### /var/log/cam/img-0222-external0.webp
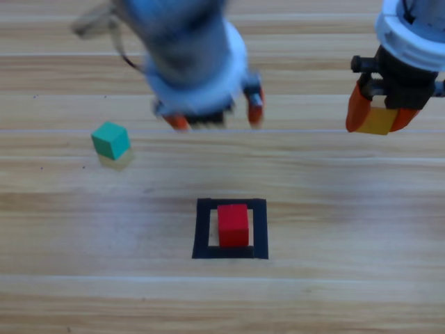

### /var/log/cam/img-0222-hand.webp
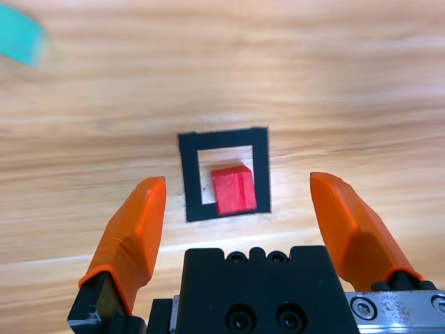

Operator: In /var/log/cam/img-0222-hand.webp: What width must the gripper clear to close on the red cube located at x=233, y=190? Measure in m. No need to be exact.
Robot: Approx. 0.04 m
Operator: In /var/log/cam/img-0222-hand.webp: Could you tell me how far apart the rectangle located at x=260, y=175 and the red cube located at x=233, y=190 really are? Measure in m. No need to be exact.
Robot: Approx. 0.05 m
